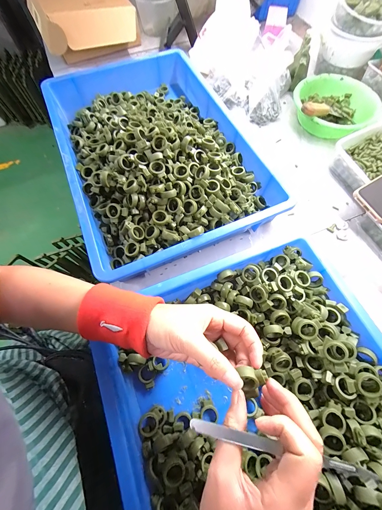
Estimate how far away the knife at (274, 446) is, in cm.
17.1
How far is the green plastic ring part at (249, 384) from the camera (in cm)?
21.2
